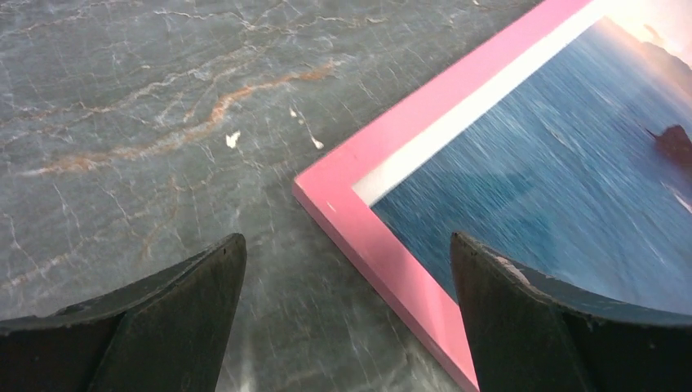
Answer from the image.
What depth would a depth sensor at the camera report for point (348, 127)? Measure in mm. Just the number.
212

When you look at this photo, can you tell me which of the two, point (181, 38) or point (504, 358), is positioned farther away from the camera that took it?
point (181, 38)

i need the depth for point (562, 270)
Measure in mm. Just the number.
188

is point (263, 69) further away than 400 mm from cam
No.

Tell me how far into the scene point (496, 273) sits, measured from the camera. Measure in mm. Just the number.
102

